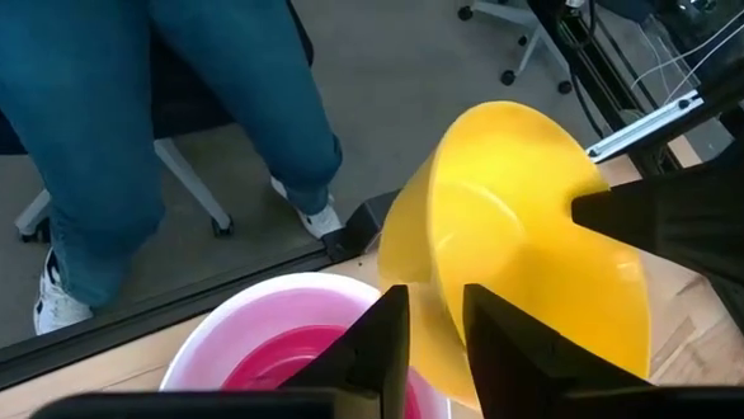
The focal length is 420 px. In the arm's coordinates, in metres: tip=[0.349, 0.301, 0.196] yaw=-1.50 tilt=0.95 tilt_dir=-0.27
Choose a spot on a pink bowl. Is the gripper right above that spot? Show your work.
Pink bowl: pixel (274, 343)
Going straight down, the gripper lands at: (284, 397)
Error right in the picture ≈ -0.017 m
Error up in the picture ≈ 0.024 m
Picture right, in the arm's axes = (cos(yaw), sin(yaw)) = (cos(-1.50), sin(-1.50)) = (0.071, -0.997)
Picture up, in the arm's axes = (-sin(yaw), cos(yaw)) = (0.997, 0.071)
Move = error right × picture right + error up × picture up = -0.017 × (0.071, -0.997) + 0.024 × (0.997, 0.071) = (0.023, 0.019) m
Goal = tip + move = (0.349, 0.301) + (0.023, 0.019) = (0.372, 0.320) m
Length of the move = √(0.023² + 0.019²) = 0.030 m
Lined up (within 0.02 m)? 0.030 ≥ 0.02, so no
